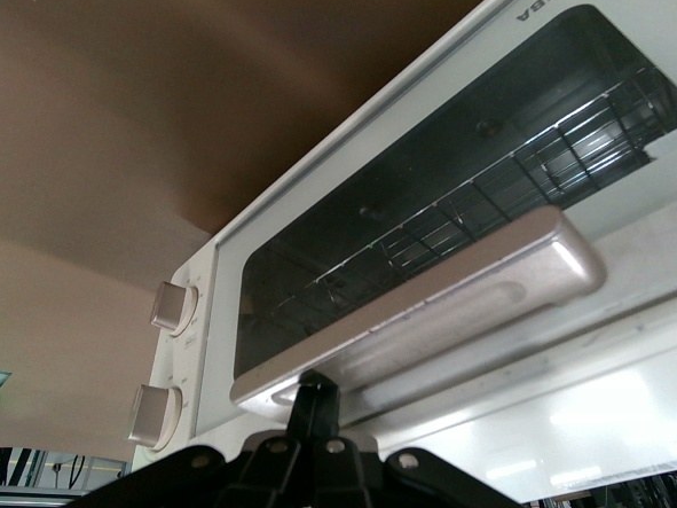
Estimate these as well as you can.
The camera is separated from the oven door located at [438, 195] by 8 inches.
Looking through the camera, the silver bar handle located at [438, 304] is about 5 inches away.
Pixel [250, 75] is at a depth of 10 inches.
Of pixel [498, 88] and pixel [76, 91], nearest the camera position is pixel [498, 88].
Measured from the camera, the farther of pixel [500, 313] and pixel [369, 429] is pixel [369, 429].
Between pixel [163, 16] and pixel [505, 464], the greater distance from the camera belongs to pixel [163, 16].
